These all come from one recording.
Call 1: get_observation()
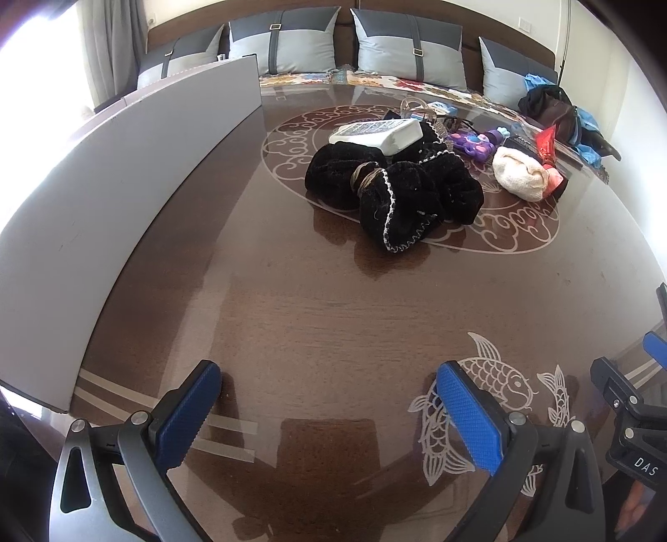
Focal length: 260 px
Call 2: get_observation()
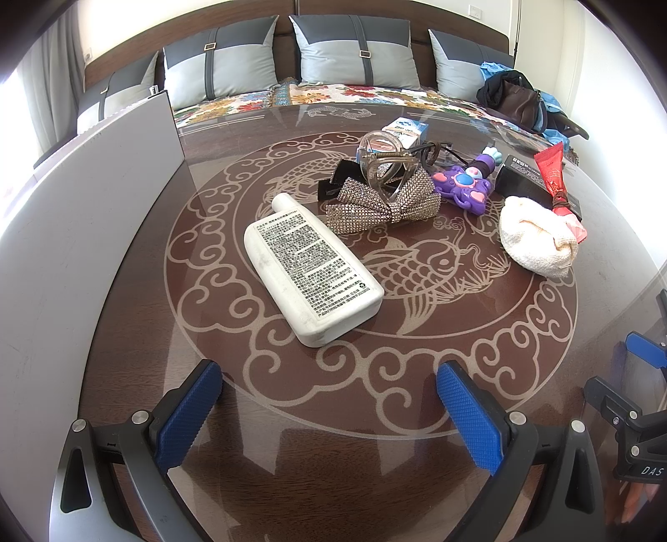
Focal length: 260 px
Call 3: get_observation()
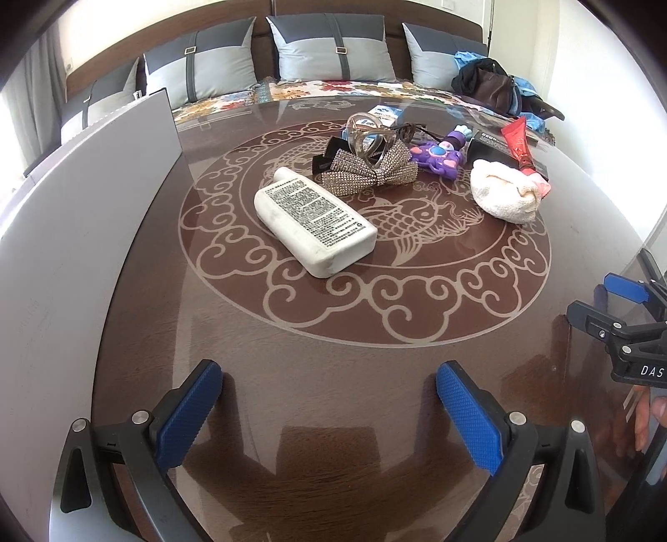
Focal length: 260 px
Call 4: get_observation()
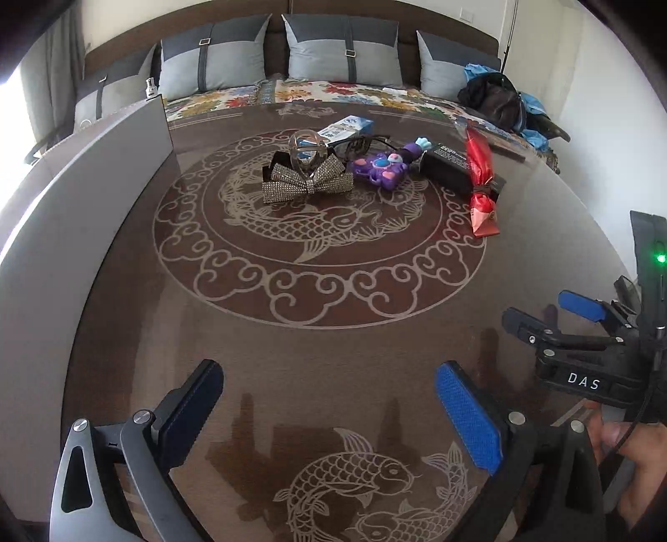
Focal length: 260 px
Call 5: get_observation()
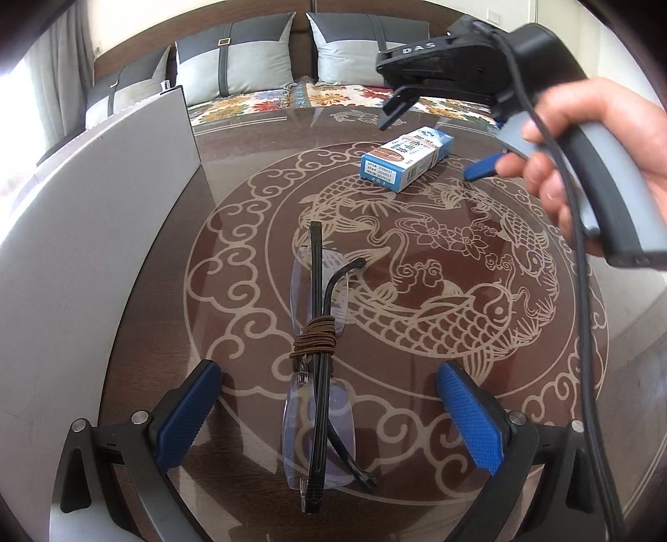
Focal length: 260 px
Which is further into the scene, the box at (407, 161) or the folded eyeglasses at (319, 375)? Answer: box
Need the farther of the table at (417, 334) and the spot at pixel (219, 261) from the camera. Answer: spot at pixel (219, 261)
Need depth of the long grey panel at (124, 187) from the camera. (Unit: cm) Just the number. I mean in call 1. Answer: 13.4
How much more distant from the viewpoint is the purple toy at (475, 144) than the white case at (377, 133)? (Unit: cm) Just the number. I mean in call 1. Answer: 5.5
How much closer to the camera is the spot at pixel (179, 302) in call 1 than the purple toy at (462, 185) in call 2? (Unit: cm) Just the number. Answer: 4.5
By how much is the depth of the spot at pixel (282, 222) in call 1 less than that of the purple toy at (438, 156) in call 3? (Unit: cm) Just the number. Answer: 3.7
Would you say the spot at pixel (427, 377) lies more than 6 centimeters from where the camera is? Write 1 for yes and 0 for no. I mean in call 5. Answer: 1
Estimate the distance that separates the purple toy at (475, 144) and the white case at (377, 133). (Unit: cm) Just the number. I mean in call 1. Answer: 15.2
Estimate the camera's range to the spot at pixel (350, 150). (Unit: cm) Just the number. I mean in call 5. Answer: 25.0
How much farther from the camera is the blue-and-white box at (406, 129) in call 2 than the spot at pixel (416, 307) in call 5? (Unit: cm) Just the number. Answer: 11.0
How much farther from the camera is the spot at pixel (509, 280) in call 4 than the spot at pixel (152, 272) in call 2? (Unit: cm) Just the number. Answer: 4.3
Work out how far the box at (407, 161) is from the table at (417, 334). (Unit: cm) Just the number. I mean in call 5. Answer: 14.8
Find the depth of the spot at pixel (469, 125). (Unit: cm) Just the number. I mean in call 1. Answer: 27.2
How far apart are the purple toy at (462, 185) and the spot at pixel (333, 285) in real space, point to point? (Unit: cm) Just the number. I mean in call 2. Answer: 15.1
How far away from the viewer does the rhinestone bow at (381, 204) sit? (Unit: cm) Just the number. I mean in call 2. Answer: 15.5
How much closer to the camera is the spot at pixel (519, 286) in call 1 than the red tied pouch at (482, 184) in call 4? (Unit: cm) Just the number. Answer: 7.6
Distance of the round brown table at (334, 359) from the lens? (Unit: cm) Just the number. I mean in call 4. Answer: 15.1
